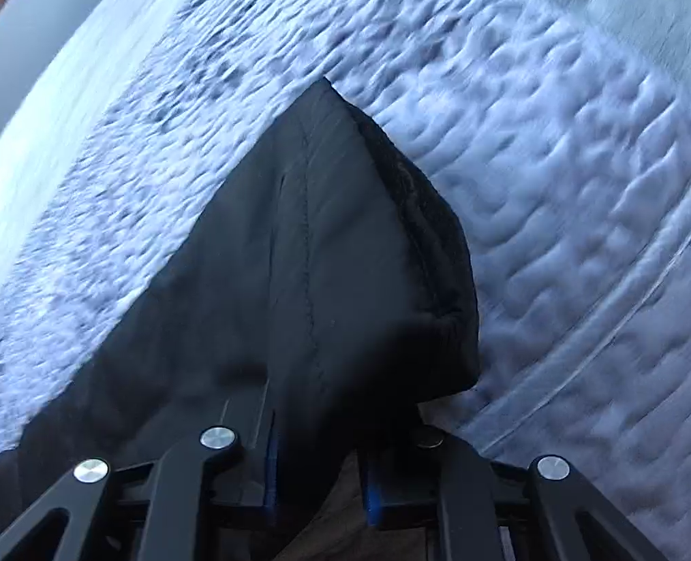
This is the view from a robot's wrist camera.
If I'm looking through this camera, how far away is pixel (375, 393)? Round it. 8 cm
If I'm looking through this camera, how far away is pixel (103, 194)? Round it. 44 cm
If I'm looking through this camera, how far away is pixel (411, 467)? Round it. 8 cm
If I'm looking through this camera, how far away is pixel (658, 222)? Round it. 15 cm
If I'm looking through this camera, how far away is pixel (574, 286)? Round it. 16 cm
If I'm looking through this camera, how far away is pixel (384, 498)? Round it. 7 cm
